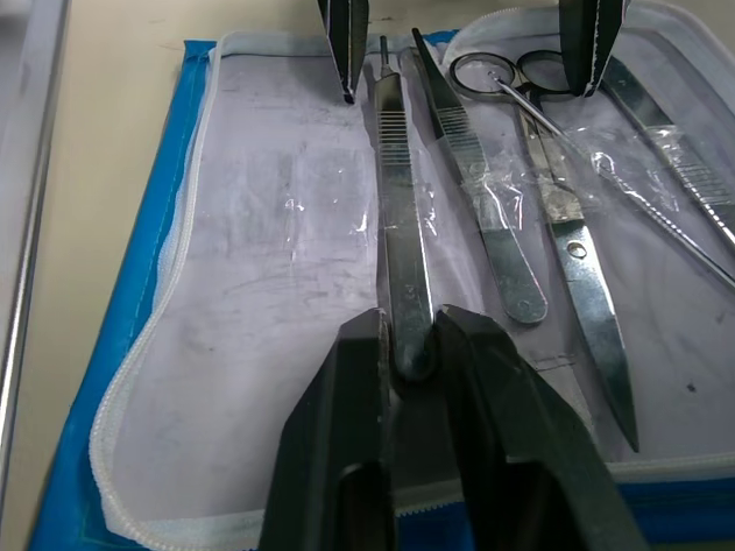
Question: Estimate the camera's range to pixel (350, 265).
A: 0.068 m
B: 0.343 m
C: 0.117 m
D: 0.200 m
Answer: C

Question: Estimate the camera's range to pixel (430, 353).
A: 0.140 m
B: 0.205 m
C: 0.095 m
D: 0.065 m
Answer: C

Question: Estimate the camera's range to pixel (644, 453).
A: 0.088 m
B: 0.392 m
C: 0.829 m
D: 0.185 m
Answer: A

